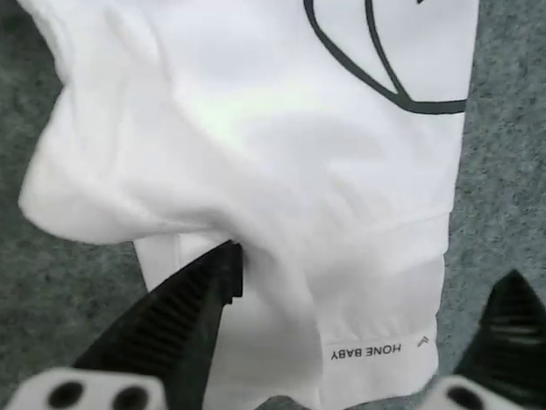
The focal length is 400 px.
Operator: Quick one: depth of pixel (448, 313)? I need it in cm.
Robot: 19.9cm
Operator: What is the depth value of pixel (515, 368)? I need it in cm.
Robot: 7.7cm
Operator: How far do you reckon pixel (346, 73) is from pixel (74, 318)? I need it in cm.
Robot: 13.4cm
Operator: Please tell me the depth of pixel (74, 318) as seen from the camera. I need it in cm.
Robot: 15.3cm
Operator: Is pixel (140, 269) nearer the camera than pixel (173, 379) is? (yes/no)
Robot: No
